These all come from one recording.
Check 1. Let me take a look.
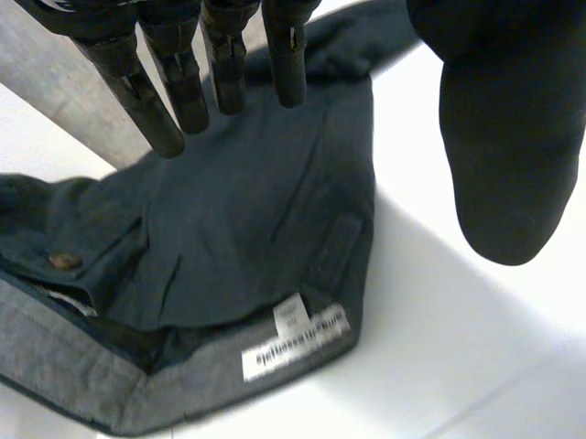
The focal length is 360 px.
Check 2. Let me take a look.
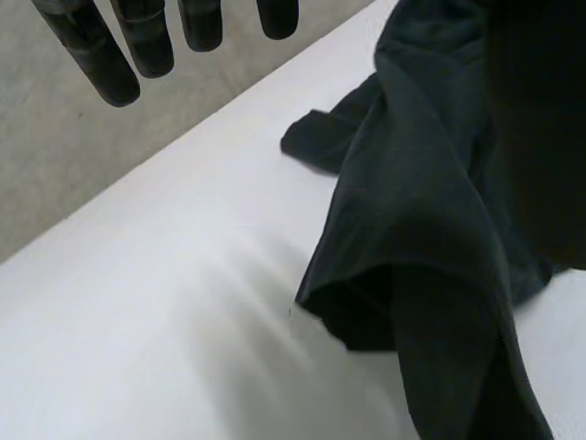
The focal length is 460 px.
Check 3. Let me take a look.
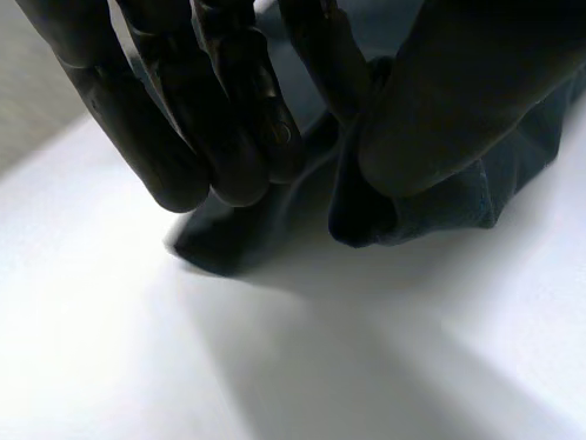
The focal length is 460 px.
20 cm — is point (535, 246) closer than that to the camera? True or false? false
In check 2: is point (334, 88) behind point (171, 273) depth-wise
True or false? true
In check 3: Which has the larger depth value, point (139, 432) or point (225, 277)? point (225, 277)
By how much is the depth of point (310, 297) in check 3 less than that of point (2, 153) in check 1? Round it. 20 cm
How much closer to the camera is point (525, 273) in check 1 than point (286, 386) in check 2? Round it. 13 cm
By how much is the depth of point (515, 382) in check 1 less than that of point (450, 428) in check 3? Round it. 8 cm
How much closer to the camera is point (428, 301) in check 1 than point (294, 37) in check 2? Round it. 49 cm
